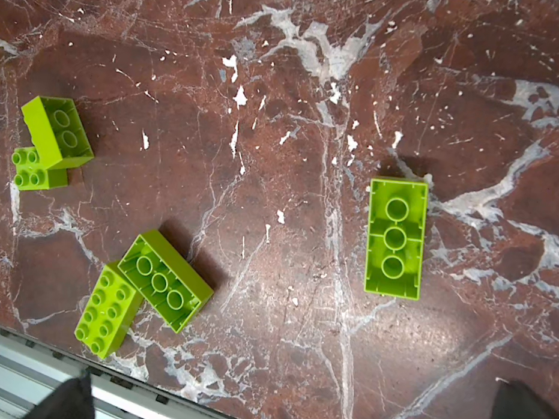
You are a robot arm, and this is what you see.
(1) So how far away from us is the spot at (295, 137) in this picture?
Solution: 269 millimetres
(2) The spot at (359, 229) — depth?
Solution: 266 millimetres
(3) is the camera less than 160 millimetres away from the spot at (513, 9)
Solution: no
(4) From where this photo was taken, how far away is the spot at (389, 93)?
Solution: 245 millimetres
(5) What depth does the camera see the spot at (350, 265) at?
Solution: 272 millimetres
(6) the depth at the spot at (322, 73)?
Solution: 256 millimetres
